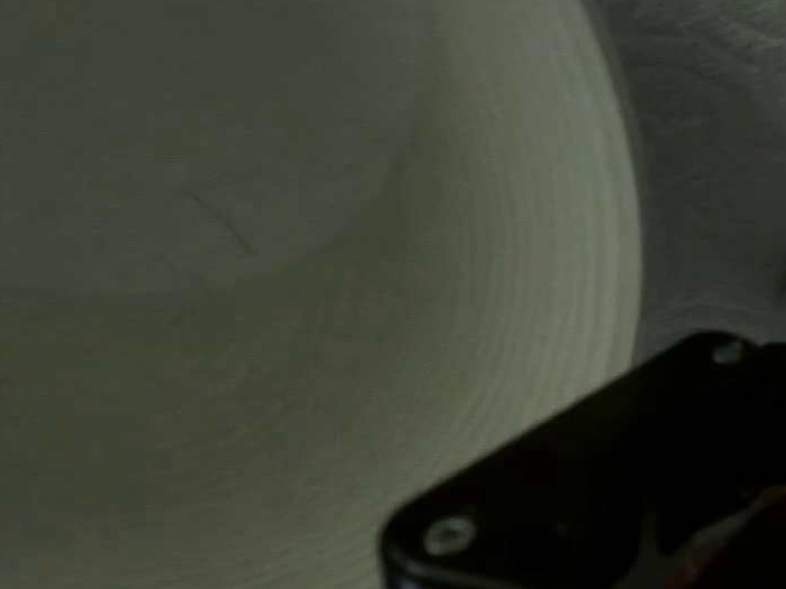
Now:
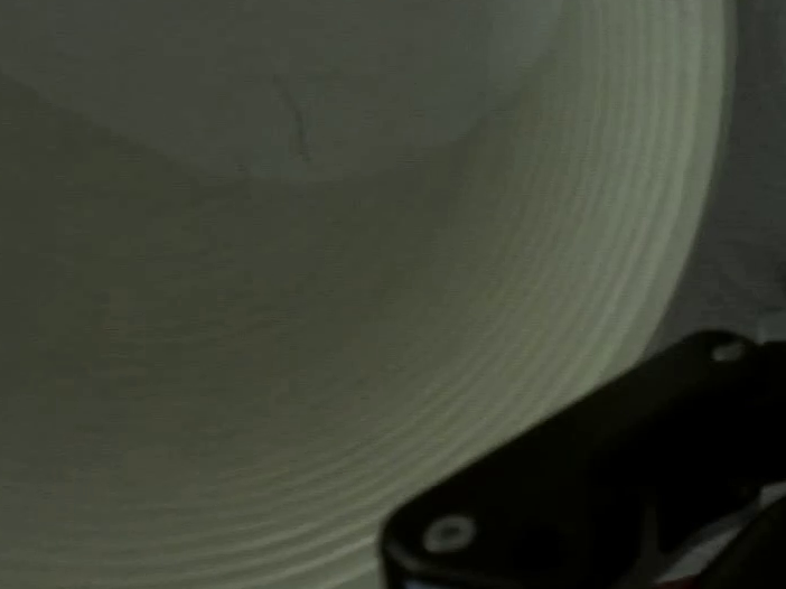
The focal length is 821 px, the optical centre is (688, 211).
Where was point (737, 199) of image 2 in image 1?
out of view
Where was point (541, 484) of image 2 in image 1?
on the gripper
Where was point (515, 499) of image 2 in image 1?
on the gripper
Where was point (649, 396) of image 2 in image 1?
on the gripper
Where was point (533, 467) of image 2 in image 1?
on the gripper
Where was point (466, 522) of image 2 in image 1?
on the gripper
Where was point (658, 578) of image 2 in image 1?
on the gripper
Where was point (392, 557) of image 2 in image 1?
on the gripper
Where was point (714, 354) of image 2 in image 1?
on the gripper
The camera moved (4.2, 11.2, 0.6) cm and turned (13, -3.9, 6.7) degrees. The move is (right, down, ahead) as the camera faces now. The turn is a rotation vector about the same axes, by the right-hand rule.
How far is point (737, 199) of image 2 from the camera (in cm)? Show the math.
Match in image 1: out of view, so can't triangulate
Depth ≈ 16.2 cm
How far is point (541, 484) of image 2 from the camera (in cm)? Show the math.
Match in image 1: it moves with the camera, so can't triangulate
Depth ≈ 9.3 cm
